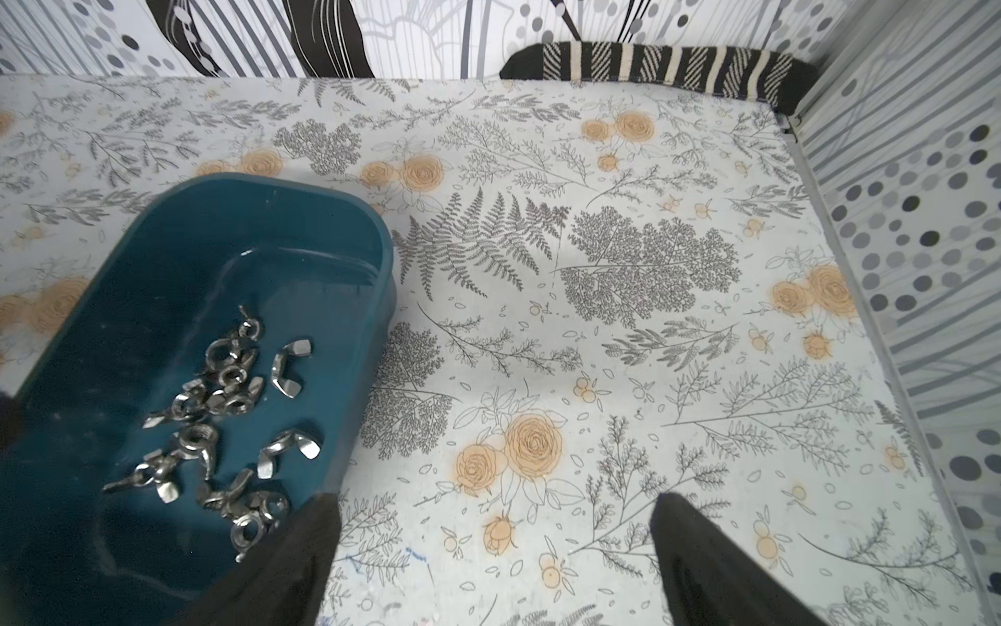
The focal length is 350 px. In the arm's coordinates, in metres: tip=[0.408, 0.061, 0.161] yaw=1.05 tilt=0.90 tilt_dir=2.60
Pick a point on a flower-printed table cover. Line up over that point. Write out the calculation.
Flower-printed table cover: pixel (627, 348)
Going straight down, the gripper lands at: (490, 500)
Error right in the picture ≈ 0.102 m
Error up in the picture ≈ 0.096 m
Picture right, in the arm's axes = (cos(yaw), sin(yaw)) = (cos(1.05), sin(1.05)) = (0.498, 0.867)
Picture up, in the arm's axes = (-sin(yaw), cos(yaw)) = (-0.867, 0.498)
Move = error right * picture right + error up * picture up = 0.102 * (0.498, 0.867) + 0.096 * (-0.867, 0.498) = (-0.032, 0.136) m
New position = tip + move = (0.408, 0.061) + (-0.032, 0.136) = (0.376, 0.197) m
Length of the move = sqrt((-0.032)^2 + 0.136^2) = 0.140 m
Lined up already (within 0.02 m)? 0.140 >= 0.02, so no
